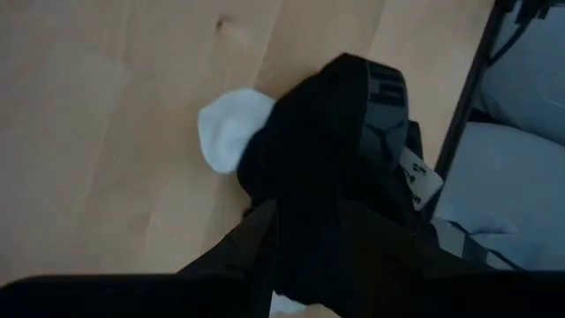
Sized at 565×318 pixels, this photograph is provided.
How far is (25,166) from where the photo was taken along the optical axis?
17.9 centimetres

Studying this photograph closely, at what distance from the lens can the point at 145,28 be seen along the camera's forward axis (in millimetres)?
189

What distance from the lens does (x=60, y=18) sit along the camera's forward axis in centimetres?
17.3

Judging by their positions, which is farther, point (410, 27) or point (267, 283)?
point (410, 27)

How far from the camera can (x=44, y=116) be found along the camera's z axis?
0.18 metres

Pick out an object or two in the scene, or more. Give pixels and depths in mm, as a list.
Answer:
- black garment (335, 151): 180 mm

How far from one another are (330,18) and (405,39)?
0.256ft

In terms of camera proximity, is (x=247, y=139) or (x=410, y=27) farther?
(x=410, y=27)

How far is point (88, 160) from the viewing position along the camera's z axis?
19.0 cm

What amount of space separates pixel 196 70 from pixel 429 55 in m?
0.22

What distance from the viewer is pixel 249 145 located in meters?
0.20

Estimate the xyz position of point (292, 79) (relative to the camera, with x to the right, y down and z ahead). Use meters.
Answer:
(0.006, -0.066, 0.229)

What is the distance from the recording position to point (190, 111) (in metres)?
0.21

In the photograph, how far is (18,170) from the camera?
178 millimetres

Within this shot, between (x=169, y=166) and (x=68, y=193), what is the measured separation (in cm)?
6.6

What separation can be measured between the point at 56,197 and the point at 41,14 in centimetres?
11.3

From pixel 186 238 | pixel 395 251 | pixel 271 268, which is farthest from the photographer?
pixel 186 238

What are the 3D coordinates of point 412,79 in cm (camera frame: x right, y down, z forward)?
(12.1, -7.7, 26.9)
